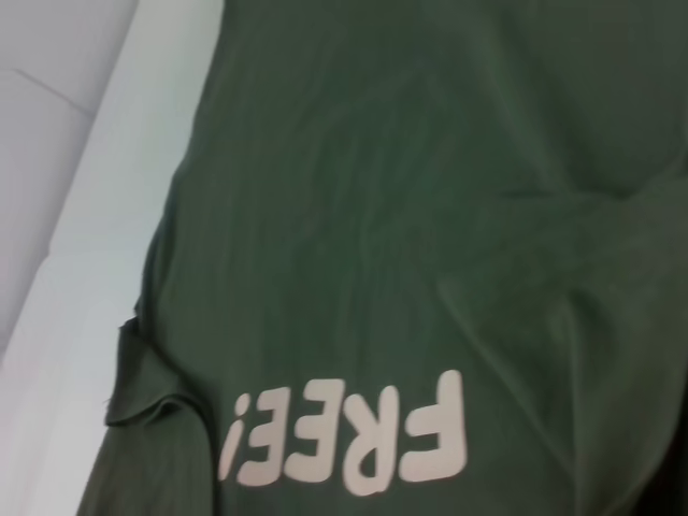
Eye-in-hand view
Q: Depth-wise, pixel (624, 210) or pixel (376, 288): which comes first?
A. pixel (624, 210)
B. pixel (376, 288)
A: A.
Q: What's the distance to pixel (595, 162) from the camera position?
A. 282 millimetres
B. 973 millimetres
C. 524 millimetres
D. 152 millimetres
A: A.
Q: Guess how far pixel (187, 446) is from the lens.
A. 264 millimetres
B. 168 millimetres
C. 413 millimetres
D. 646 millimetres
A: C.
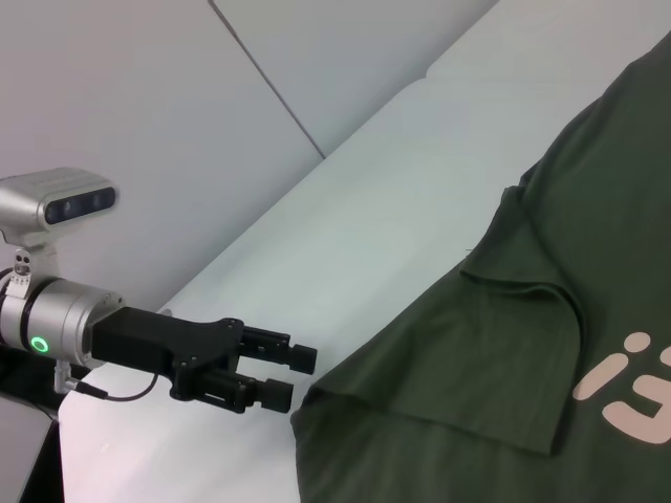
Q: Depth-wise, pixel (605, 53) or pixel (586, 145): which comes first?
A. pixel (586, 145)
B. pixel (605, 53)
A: A.
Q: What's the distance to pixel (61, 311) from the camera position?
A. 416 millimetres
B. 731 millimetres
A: A.
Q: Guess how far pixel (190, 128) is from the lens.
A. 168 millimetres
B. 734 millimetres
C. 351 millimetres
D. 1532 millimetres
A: B.
